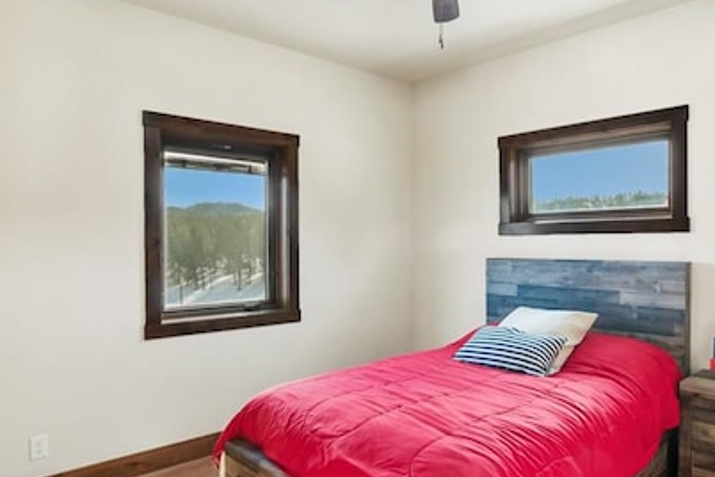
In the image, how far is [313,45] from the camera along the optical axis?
368cm

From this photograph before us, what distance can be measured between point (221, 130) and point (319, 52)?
92 centimetres

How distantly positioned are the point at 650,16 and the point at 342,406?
2.75 m

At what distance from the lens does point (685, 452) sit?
2377 millimetres

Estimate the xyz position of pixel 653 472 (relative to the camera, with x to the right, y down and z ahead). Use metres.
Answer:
(1.44, 1.14, 2.38)

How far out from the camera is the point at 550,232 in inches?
133

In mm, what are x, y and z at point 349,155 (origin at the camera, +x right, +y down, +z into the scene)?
(-39, -622, 4090)

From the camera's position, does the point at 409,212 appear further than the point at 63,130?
Yes

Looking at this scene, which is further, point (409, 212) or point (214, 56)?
point (409, 212)

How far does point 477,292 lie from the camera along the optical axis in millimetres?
3875

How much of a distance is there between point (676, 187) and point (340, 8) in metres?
2.16

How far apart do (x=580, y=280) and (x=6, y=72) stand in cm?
324

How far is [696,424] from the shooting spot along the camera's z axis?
2.33 meters

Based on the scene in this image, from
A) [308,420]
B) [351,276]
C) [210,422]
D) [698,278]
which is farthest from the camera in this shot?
[351,276]

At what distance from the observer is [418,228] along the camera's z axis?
14.4ft

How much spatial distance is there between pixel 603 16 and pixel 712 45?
0.63 metres

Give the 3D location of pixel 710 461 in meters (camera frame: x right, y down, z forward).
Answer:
(1.67, 1.06, 2.28)

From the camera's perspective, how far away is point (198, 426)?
340cm

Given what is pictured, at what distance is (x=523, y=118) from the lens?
359 cm

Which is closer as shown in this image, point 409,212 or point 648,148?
point 648,148

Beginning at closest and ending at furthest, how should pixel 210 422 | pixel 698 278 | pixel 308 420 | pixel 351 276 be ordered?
pixel 308 420
pixel 698 278
pixel 210 422
pixel 351 276

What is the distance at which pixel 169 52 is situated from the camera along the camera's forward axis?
3316 millimetres

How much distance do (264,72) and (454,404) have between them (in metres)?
2.57
